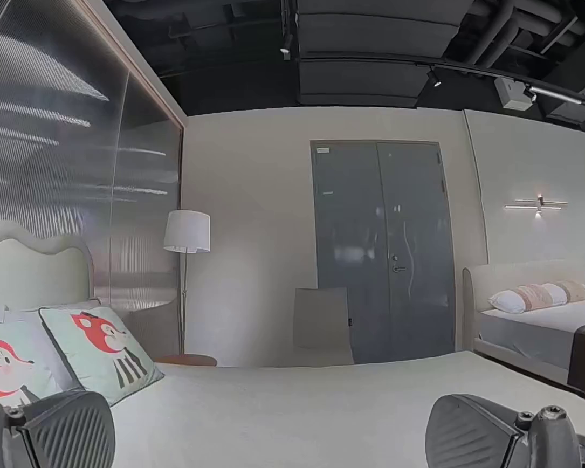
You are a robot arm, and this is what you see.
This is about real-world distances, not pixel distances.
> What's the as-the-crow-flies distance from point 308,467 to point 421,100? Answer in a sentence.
I get 3.77 metres.
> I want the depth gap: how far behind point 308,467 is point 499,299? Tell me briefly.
Roughly 1.96 metres farther from the camera.
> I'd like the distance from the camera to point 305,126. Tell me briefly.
Roughly 3.19 metres.
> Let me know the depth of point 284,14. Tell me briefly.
Around 1.86 metres.
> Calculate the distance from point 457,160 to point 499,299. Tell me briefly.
Roughly 1.57 metres.
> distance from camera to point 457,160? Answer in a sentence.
I'd say 3.11 metres.
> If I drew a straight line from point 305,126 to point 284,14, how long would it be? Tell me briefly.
Close to 1.41 metres.
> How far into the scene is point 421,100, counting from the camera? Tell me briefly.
3.27 metres, roughly.
